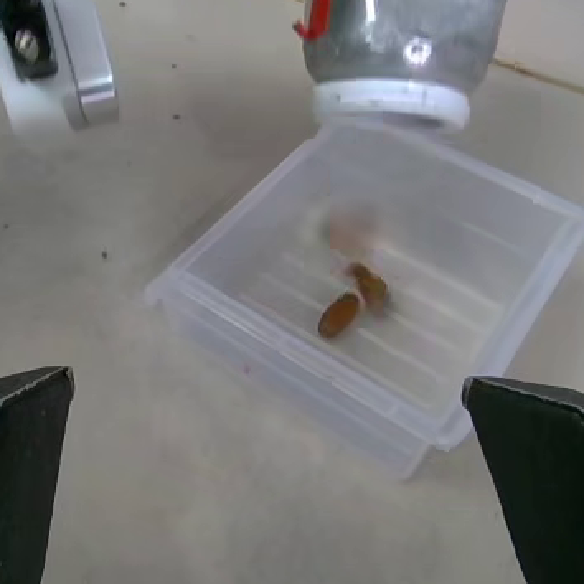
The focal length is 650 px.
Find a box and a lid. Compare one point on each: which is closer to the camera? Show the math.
Box: at (472, 246), depth ≈ 23.8 cm
Lid: at (395, 101), depth ≈ 16.5 cm
Compare the depths: 16.5 < 23.8
Closer: lid
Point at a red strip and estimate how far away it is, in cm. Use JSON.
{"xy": [325, 22], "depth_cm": 16.8}
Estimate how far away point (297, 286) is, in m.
0.229
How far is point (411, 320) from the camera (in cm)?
22.3
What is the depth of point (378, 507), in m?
0.186
